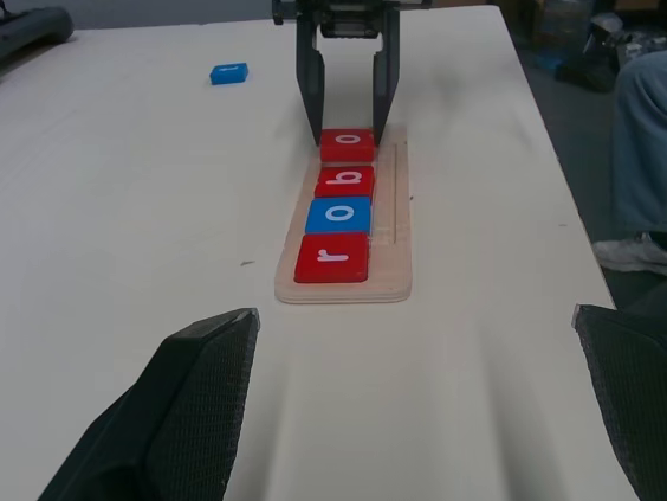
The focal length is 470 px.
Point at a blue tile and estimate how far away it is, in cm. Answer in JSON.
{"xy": [228, 72], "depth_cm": 43.1}
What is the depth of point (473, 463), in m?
0.150
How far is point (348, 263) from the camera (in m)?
0.215
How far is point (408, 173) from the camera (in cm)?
28.3
